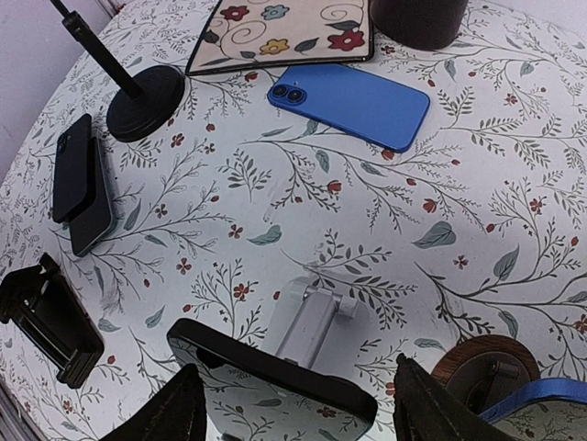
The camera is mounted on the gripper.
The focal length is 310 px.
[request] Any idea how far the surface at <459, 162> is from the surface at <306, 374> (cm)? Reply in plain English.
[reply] My estimate is 22.2 centimeters.
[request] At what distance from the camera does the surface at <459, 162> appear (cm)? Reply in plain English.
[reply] I'd estimate 23.2 centimeters.
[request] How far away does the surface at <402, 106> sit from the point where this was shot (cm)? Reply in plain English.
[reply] 25.4 centimeters, roughly.
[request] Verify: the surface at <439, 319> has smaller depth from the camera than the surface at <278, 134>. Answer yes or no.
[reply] Yes
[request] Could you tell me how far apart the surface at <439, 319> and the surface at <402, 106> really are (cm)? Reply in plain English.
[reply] Straight line: 18.0 centimeters.
